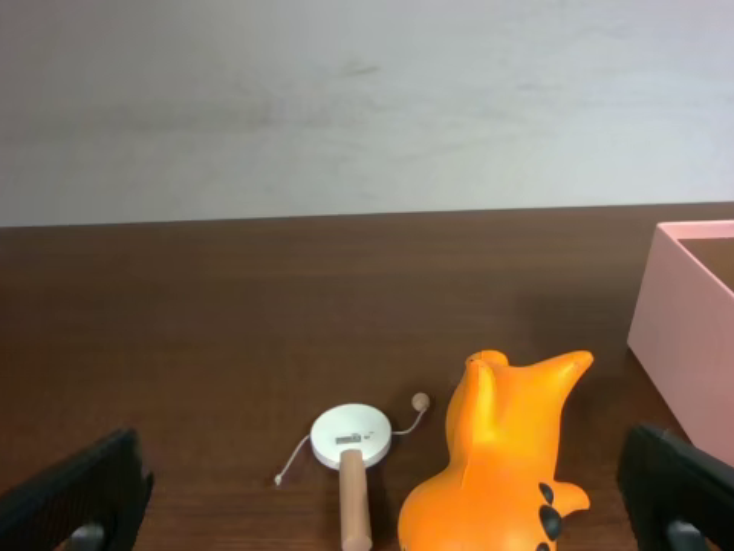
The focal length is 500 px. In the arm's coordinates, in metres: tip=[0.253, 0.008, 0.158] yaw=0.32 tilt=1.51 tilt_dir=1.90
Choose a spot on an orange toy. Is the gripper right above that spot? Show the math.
Orange toy: at (494, 505)
Going straight down, the gripper lands: below the picture
Error right in the picture ≈ 0.041 m
Error up in the picture ≈ 0.066 m
Picture right, in the arm's axes = (cos(yaw), sin(yaw)) = (cos(0.32), sin(0.32)) = (0.949, 0.315)
Picture up, in the arm's axes = (-sin(yaw), cos(yaw)) = (-0.315, 0.949)
Move = error right * picture right + error up * picture up = 0.041 * (0.949, 0.315) + 0.066 * (-0.315, 0.949) = (0.018, 0.076) m
Goal = tip + move = (0.253, 0.008) + (0.018, 0.076) = (0.271, 0.084) m
Length of the move = sqrt(0.018^2 + 0.076^2) = 0.078 m
Lined up (within 0.02 m)? 0.078 >= 0.02, so no
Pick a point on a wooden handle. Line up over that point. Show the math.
Wooden handle: at (354, 510)
Going straight down, the gripper lands: below the picture
Error right in the picture ≈ -0.024 m
Error up in the picture ≈ 0.095 m
Picture right, in the arm's axes = (cos(yaw), sin(yaw)) = (cos(0.32), sin(0.32)) = (0.949, 0.315)
Picture up, in the arm's axes = (-sin(yaw), cos(yaw)) = (-0.315, 0.949)
Move = error right * picture right + error up * picture up = -0.024 * (0.949, 0.315) + 0.095 * (-0.315, 0.949) = (-0.053, 0.083) m
Goal = tip + move = (0.253, 0.008) + (-0.053, 0.083) = (0.200, 0.091) m
Length of the move = sqrt((-0.053)^2 + 0.083^2) = 0.098 m
Lined up before moving (within 0.02 m)? 0.098 >= 0.02, so no
